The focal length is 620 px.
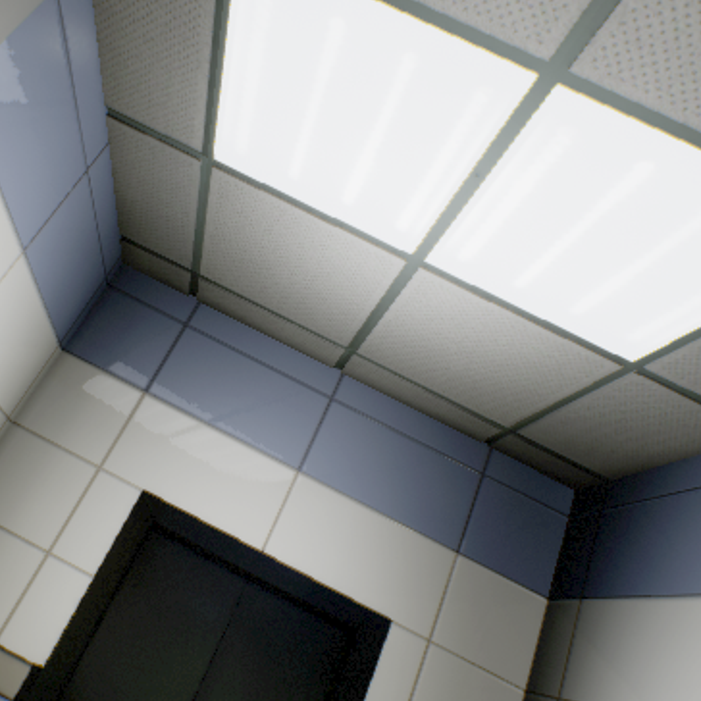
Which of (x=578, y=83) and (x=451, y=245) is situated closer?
(x=578, y=83)

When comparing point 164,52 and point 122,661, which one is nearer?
point 164,52

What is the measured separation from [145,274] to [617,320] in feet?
8.51

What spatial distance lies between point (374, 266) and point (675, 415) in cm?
146

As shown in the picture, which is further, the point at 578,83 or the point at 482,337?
the point at 482,337

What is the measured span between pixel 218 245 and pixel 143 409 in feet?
3.44

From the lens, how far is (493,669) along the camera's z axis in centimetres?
343

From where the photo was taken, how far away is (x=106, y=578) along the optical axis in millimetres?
2985

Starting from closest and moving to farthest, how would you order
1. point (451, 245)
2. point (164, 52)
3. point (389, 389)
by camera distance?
point (164, 52), point (451, 245), point (389, 389)

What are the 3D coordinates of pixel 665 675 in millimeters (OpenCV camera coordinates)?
(1214, 1288, 2676)

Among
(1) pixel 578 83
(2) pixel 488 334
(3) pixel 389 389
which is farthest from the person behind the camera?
(3) pixel 389 389

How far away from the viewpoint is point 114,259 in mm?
3539

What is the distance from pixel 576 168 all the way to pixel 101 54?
1.79m

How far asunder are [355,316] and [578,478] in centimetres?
168

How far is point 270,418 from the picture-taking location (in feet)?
11.8

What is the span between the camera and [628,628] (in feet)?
9.80

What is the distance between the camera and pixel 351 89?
207cm

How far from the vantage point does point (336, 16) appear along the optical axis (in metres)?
1.87

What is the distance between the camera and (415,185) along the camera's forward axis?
2.34 m

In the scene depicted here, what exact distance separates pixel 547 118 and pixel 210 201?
1.53 metres

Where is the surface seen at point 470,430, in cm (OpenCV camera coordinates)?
(68, 48, 384)

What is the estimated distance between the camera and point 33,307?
2.76 metres

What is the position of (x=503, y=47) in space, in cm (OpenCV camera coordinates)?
(41, -84, 181)
